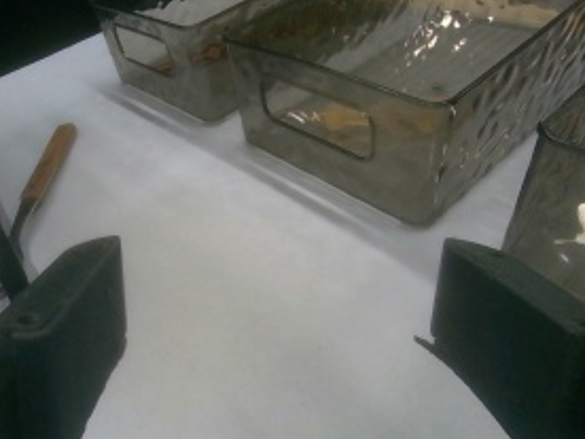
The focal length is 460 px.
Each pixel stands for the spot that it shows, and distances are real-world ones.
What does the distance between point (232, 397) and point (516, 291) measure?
0.480ft

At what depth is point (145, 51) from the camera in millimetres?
365

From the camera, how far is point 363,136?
0.263 m

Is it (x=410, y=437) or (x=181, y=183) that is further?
(x=181, y=183)

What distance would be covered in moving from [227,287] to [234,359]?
0.042 m

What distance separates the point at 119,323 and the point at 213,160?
23.7 cm

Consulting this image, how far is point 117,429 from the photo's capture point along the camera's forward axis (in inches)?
7.30

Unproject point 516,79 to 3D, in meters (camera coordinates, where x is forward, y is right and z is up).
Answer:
(0.240, 0.108, 0.068)

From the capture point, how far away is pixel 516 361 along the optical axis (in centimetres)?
7.8

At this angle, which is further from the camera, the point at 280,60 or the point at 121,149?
the point at 121,149

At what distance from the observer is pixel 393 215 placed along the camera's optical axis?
26.2cm

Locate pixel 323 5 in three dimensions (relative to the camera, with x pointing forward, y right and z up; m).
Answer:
(0.336, 0.021, 0.152)

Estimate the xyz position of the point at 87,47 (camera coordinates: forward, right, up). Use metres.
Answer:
(0.496, -0.229, 0.193)

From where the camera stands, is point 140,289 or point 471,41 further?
point 471,41

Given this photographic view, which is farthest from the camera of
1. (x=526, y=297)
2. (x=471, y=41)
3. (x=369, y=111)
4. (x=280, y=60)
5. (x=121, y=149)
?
(x=471, y=41)

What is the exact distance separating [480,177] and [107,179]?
0.241m

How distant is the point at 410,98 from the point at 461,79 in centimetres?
17.6

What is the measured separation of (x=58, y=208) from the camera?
298 mm

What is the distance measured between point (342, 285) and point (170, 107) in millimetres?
235

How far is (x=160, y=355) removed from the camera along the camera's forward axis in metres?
0.210

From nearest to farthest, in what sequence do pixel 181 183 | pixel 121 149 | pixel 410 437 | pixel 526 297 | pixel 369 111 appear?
pixel 526 297
pixel 410 437
pixel 369 111
pixel 181 183
pixel 121 149

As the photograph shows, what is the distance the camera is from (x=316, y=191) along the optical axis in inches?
11.27

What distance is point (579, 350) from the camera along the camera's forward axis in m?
0.068
